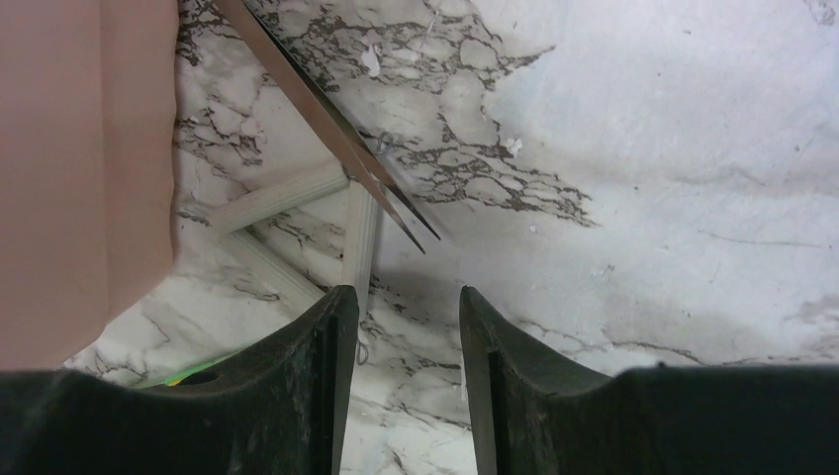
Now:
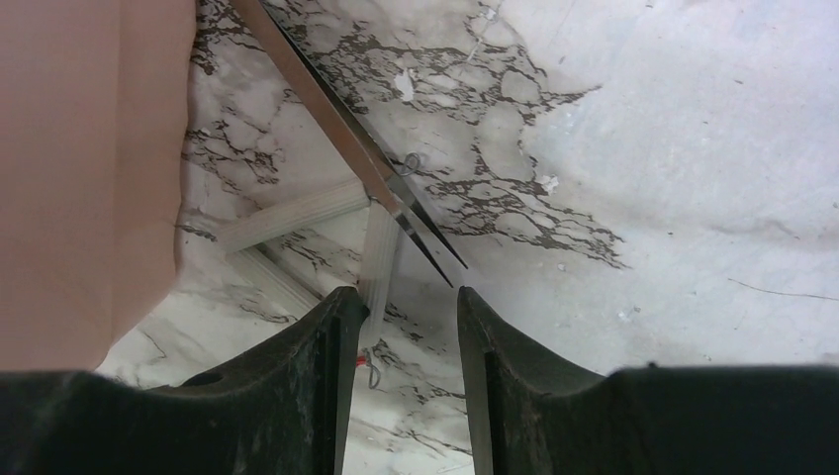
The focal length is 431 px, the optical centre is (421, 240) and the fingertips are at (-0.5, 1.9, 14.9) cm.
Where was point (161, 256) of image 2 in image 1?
[159, 242]
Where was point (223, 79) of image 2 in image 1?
[207, 69]
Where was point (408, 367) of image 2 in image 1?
[394, 339]
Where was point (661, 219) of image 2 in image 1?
[625, 174]
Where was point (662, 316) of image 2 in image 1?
[636, 272]
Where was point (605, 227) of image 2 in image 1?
[572, 185]
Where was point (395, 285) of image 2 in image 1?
[377, 258]
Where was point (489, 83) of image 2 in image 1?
[449, 53]
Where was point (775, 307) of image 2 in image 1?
[748, 257]
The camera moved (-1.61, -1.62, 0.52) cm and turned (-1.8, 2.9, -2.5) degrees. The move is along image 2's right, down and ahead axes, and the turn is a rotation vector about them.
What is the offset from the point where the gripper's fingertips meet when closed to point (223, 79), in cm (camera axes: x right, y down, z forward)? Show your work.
Match in image 1: (207, 69)
Lens distortion: small
Without the rotation = (207, 69) rotated by (1.8, -2.9, 2.5) degrees = (184, 38)
Disparity in y = 38 - 79 = -41 px
Pixels from centre = 38 - 240 = -202 px
Depth = (focal length * move down - pixels from centre * move ahead) / disparity = (431 * (-1.62) - (-202) * 0.52) / (-41) = (-698.22 - (-105.04)) / (-41) = -593.18 / (-41) = 14.5 cm
Right of the camera: about -6.8 cm
Down from the camera: about -5.5 cm
Offset = (right, down, depth) - fingertips = (-6.8, -5.5, 14.5) - (-0.5, 1.9, 14.9) = (-6.3, -7.4, -0.4) cm
Between the fingers? no
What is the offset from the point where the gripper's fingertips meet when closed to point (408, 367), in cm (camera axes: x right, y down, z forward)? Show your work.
Match in image 1: (394, 339)
Lens distortion: small
Without the rotation = (394, 339) rotated by (1.8, -2.9, 2.5) degrees = (368, 324)
Disparity in y = 324 - 367 = -43 px
Pixels from centre = 324 - 240 = 84 px
Depth = (focal length * move down - pixels from centre * move ahead) / disparity = (431 * (-1.62) - 84 * 0.52) / (-43) = (-698.22 - 43.68) / (-43) = -741.9 / (-43) = 17.3 cm
Right of the camera = (x - centre x) * depth / focal length = (408 - 421) * 17.3 / 431 = -0.5 cm
Down from the camera = (y - centre y) * depth / focal length = (367 - 240) * 17.3 / 431 = 5.1 cm
Offset = (right, down, depth) - fingertips = (-0.5, 5.1, 17.3) - (-0.5, 1.9, 14.9) = (0.0, 3.2, 2.4) cm
Between the fingers? no
